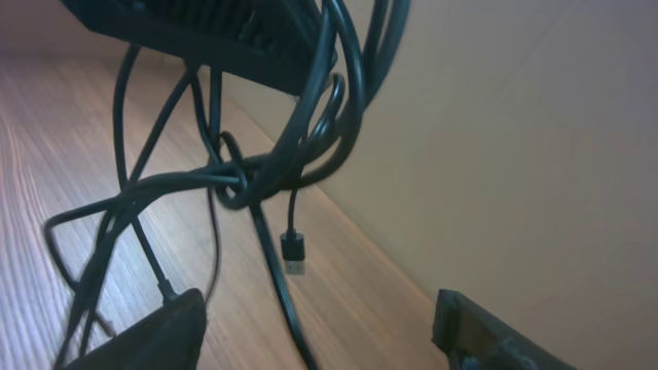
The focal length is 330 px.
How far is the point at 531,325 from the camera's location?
1.828 ft

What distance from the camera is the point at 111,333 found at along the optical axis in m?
0.405

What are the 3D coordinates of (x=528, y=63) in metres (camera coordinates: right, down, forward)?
(0.303, -0.180, 0.492)

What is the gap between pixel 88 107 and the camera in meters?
0.712

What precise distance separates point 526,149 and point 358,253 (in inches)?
14.11

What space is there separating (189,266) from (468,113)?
0.518 meters

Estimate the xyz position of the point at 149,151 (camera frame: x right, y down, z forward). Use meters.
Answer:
(-0.342, -0.064, 0.645)

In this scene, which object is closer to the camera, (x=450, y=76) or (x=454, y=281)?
(x=450, y=76)

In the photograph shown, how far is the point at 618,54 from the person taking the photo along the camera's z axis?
1.401ft

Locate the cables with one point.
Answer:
[247,180]

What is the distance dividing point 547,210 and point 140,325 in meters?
0.584

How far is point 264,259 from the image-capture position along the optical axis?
579mm

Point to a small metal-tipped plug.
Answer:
[293, 252]

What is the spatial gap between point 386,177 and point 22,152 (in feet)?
2.146

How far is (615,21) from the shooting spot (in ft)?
1.388

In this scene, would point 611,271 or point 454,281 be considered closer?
point 611,271

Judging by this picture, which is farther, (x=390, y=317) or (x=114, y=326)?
(x=390, y=317)

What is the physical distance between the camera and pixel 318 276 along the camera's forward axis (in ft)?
1.961

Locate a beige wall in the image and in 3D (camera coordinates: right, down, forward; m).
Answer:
[494,154], at (0.279, -0.049, 0.549)

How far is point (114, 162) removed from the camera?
619 mm
